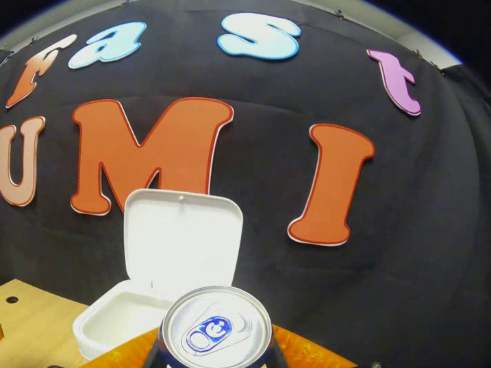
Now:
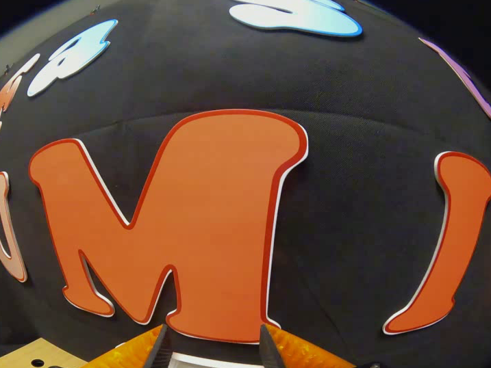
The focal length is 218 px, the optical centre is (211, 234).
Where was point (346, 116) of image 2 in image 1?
[258, 104]
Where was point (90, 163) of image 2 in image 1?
[123, 113]
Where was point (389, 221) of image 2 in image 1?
[277, 154]
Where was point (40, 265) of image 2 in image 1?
[48, 186]
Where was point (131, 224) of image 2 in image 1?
[141, 145]
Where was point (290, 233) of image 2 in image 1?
[221, 154]
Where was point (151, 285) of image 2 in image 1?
[144, 180]
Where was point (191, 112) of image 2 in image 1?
[183, 96]
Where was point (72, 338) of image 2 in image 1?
[58, 253]
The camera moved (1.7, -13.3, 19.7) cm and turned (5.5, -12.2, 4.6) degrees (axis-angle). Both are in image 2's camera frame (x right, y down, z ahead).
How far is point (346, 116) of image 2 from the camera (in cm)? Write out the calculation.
Match in image 1: (258, 104)
Lens distortion: too large to triangulate
Estimated depth ~ 13.9 cm
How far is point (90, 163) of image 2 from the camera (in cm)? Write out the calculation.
Match in image 1: (123, 113)
Lens distortion: too large to triangulate
Estimated depth ~ 20.0 cm
